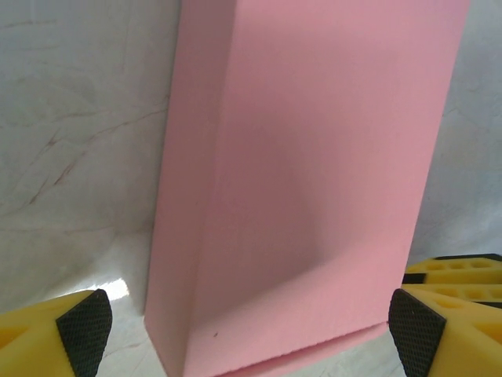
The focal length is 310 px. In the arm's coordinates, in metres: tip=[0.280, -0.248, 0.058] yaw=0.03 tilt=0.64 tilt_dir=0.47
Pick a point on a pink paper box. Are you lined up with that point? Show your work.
Pink paper box: pixel (306, 109)
Where the gripper would land if lowered vertically: (249, 306)
Offset right in the image ≈ 0.017 m
Offset up in the image ≈ 0.058 m
Image right, in the arm's axes = (cos(yaw), sin(yaw)) = (cos(0.03), sin(0.03)) = (1.000, 0.030)
Image up, in the arm's axes = (-sin(yaw), cos(yaw)) = (-0.030, 1.000)
Move = offset right × image right + offset up × image up = 0.017 × (1.000, 0.030) + 0.058 × (-0.030, 1.000) = (0.015, 0.059) m
Goal = tip + move = (0.280, -0.248) + (0.015, 0.059) = (0.295, -0.189) m
Length of the move = √(0.015² + 0.059²) = 0.061 m
Lined up (within 0.02 m)? 0.061 ≥ 0.02, so no
